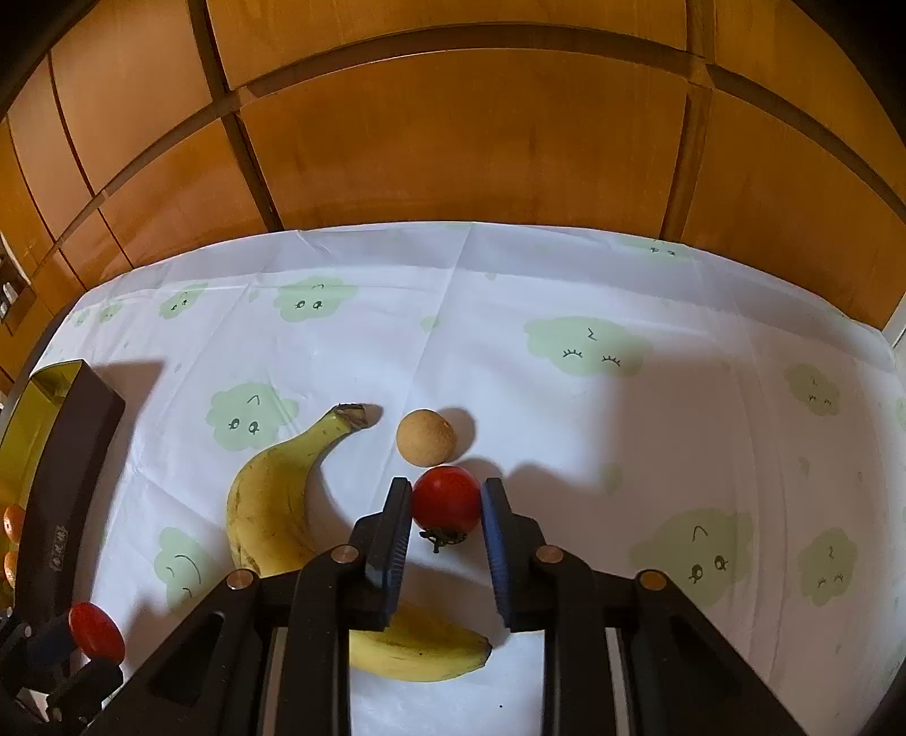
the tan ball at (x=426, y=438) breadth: 2.5 centimetres
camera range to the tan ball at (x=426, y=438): 13.7 centimetres
